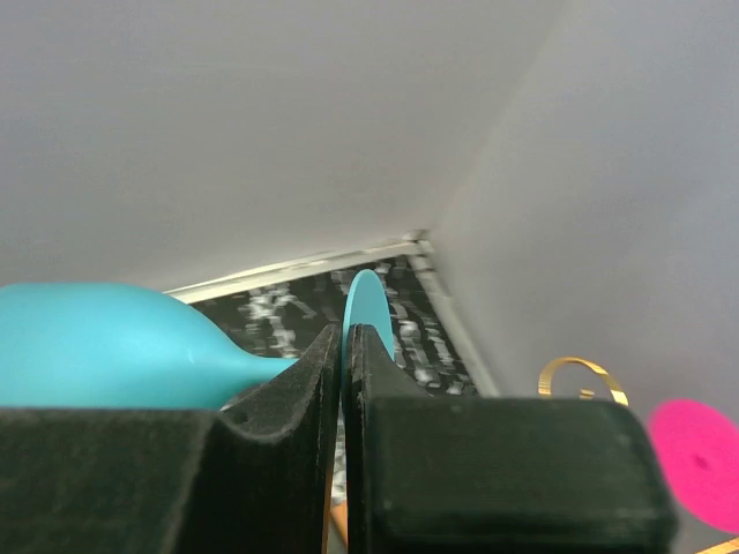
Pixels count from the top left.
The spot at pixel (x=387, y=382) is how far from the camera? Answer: Somewhere near 9 centimeters.
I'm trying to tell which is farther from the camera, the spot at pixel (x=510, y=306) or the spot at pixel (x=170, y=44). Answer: The spot at pixel (x=510, y=306) sits farther back.
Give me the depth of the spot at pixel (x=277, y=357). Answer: Looks like 59 centimeters.
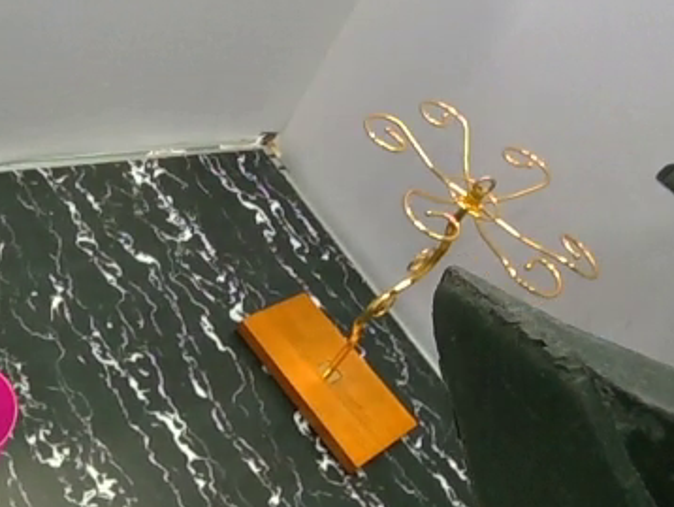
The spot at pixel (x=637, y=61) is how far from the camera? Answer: Somewhere near 82 centimeters.
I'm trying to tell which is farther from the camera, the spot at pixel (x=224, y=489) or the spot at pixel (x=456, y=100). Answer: The spot at pixel (x=456, y=100) sits farther back.
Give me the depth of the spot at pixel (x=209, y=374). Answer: Looks like 83 centimeters.
